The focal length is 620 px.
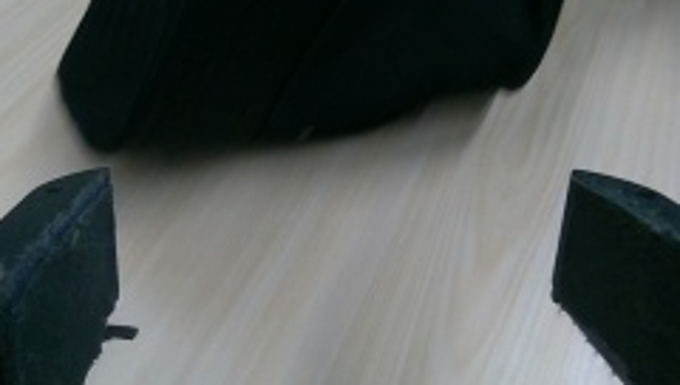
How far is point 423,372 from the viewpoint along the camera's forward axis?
216 millimetres

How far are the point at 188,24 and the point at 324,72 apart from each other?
0.178 feet

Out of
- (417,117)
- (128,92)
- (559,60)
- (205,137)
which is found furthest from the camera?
(559,60)

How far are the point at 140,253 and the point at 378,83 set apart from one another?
11.3 centimetres

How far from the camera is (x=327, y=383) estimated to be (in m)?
0.211

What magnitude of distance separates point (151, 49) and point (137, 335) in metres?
0.101

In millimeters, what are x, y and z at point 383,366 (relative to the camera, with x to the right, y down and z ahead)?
(15, 60, 216)

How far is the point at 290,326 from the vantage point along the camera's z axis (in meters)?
0.222

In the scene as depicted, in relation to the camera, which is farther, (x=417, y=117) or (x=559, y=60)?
(x=559, y=60)

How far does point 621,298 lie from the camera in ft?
0.291

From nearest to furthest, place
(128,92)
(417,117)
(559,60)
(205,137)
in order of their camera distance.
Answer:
(128,92) < (205,137) < (417,117) < (559,60)

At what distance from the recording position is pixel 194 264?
233 mm

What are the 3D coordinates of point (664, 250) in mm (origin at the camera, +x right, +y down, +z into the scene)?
(40, 7, 80)

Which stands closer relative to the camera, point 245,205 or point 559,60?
point 245,205

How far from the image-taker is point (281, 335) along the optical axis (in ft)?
0.720

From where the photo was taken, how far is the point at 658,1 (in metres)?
0.356

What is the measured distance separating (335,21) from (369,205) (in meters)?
0.077

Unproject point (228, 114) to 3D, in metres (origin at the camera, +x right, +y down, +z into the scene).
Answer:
(-0.043, -0.030, 0.231)

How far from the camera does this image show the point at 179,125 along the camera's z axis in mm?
227

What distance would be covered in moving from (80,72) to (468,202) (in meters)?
0.166

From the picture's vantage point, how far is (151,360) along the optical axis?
0.209 metres

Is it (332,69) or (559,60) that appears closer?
(332,69)

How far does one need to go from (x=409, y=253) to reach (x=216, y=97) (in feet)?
0.313
